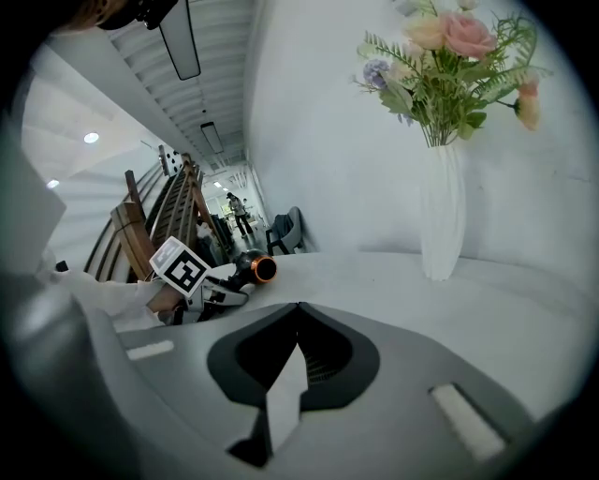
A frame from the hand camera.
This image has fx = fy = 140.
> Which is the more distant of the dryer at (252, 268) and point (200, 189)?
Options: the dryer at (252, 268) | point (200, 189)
point (200, 189)
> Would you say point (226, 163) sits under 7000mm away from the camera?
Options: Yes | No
Yes
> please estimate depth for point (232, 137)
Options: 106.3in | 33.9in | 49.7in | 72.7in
106.3in
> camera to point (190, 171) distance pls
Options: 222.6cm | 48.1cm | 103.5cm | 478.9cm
222.6cm
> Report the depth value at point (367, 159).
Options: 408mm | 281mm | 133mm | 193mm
408mm
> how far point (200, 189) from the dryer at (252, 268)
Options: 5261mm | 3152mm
3152mm
